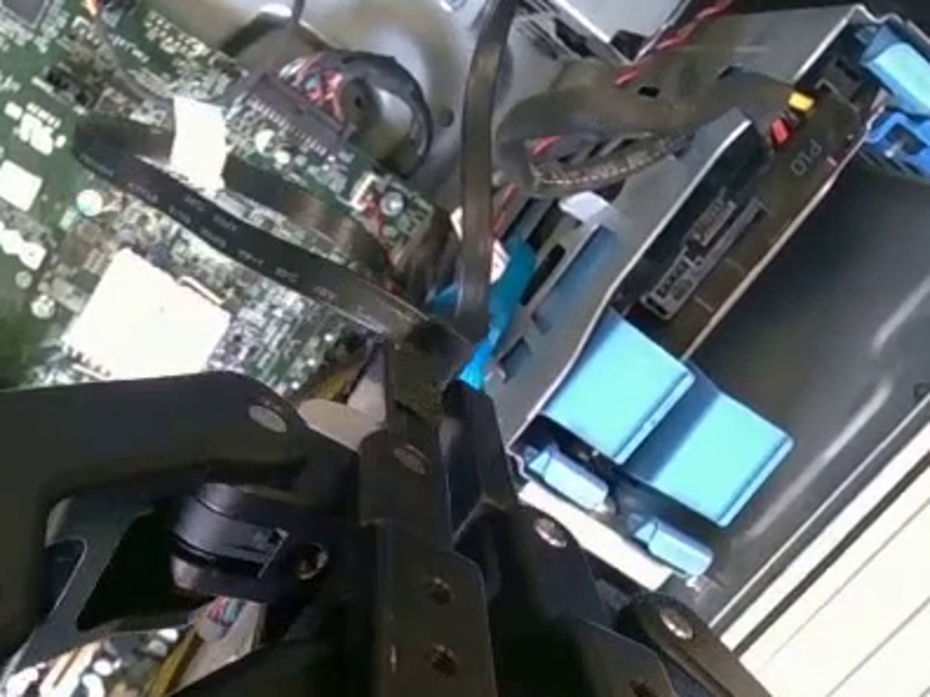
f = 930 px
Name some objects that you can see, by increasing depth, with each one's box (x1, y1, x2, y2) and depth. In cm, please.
blue plastic latch: [545, 312, 698, 465]; 20.1 cm
blue plastic latch: [526, 444, 608, 512]; 20.6 cm
blue plastic latch: [625, 375, 794, 526]; 20.9 cm
blue plastic latch: [634, 519, 714, 577]; 21.3 cm
blue plastic latch: [432, 237, 538, 392]; 24.6 cm

